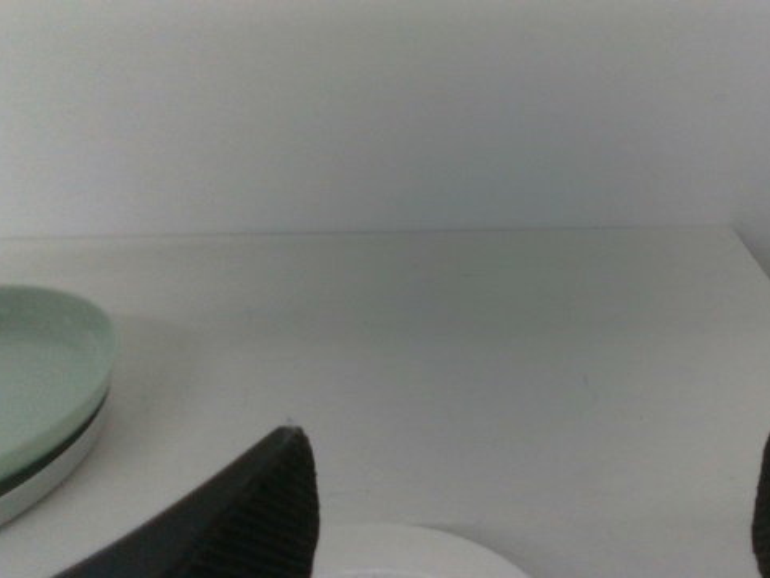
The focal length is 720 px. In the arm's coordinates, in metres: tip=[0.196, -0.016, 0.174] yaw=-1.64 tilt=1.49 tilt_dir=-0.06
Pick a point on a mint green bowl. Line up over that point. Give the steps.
Mint green bowl: at (34, 362)
Where the gripper would land: below the picture
Gap right in the picture: about -0.299 m
Gap up in the picture: about 0.294 m
Picture right, in the arm's axes = (cos(yaw), sin(yaw)) = (cos(-1.64), sin(-1.64)) = (-0.069, -0.998)
Picture up, in the arm's axes = (-sin(yaw), cos(yaw)) = (0.998, -0.069)
Move = gap right * picture right + gap up * picture up = -0.299 * (-0.069, -0.998) + 0.294 * (0.998, -0.069) = (0.314, 0.278) m
Target = tip + move = (0.196, -0.016) + (0.314, 0.278) = (0.510, 0.262) m
Distance to move = sqrt(0.314^2 + 0.278^2) = 0.419 m
Lined up to begin with (within 0.02 m)? 0.419 >= 0.02, so no
